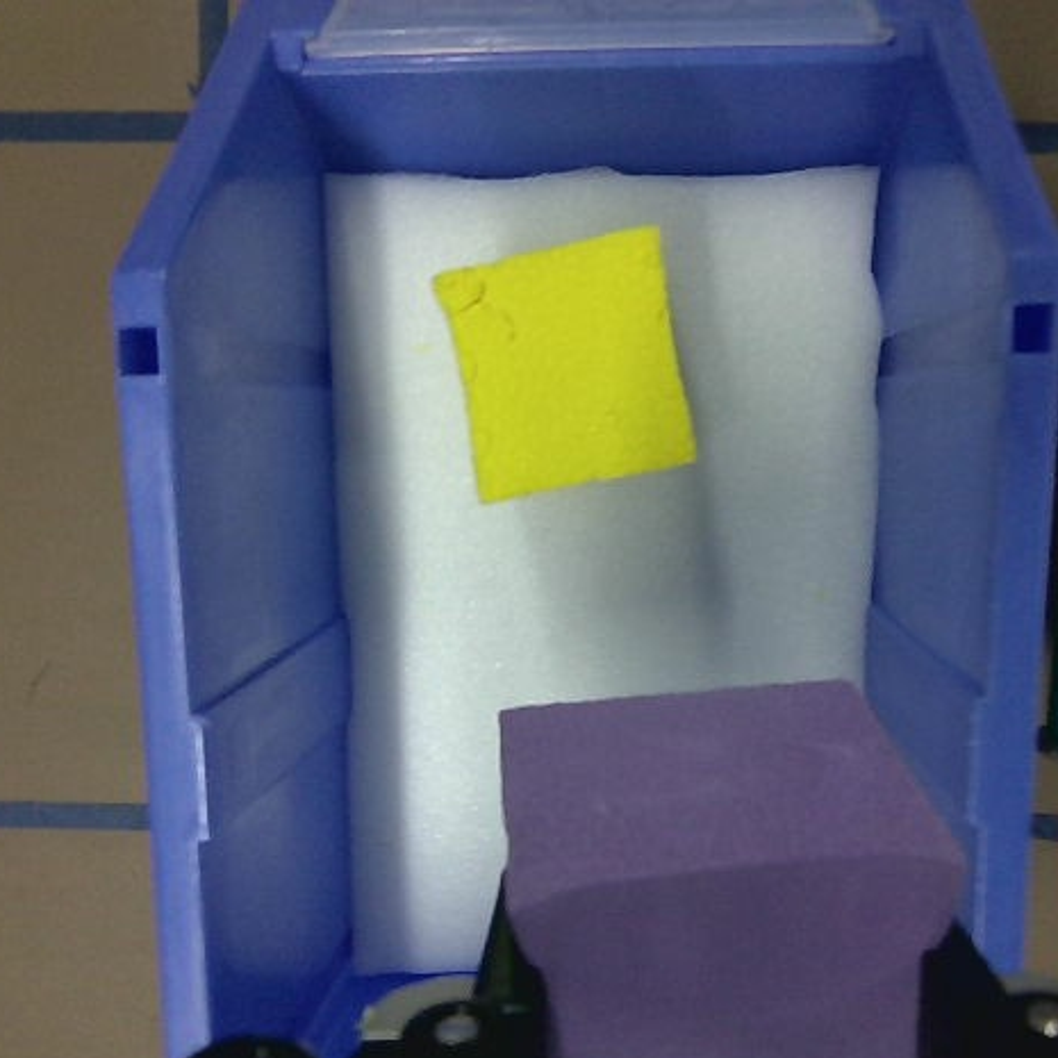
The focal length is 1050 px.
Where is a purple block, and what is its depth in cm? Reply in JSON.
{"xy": [738, 870], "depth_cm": 12.9}
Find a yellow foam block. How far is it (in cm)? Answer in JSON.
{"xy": [560, 331], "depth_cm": 26.5}
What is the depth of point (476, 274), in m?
0.26
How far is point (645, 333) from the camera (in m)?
0.27
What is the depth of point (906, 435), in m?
0.30
